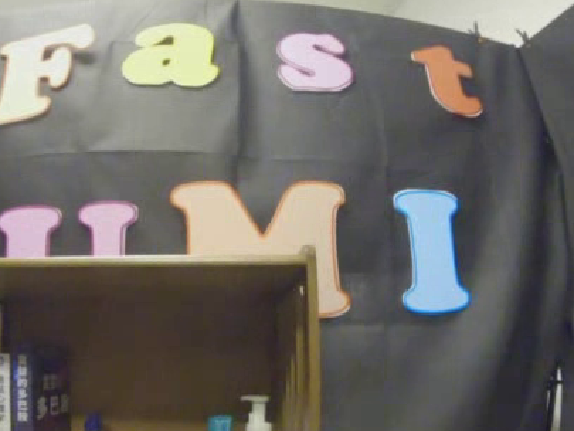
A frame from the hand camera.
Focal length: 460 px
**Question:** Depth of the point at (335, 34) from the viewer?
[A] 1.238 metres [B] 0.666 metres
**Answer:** A

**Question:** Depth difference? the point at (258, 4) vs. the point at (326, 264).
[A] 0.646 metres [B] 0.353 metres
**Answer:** B

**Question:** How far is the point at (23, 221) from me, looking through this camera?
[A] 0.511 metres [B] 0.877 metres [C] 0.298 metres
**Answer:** B

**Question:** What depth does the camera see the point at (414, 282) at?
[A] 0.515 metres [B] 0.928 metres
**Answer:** B

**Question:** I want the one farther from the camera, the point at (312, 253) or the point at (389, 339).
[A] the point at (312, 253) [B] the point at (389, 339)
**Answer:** B

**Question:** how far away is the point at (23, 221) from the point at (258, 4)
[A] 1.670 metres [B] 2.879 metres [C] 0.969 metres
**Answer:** C

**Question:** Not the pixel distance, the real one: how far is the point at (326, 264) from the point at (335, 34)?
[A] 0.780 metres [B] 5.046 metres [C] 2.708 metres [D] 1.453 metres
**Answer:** A

